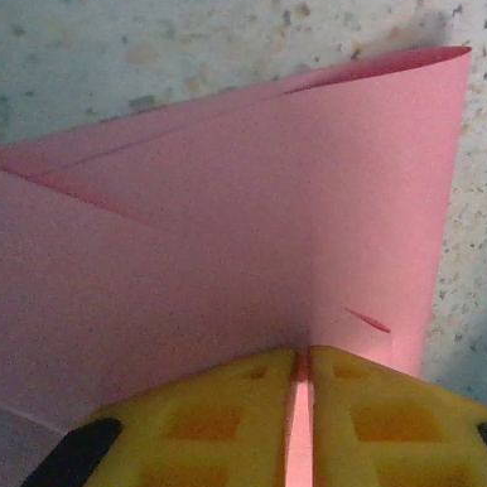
The TCP reaches the paper at pixel (165, 244) after a tool-frame translation of 0.017 meters to the left, 0.038 meters up and 0.014 meters back.
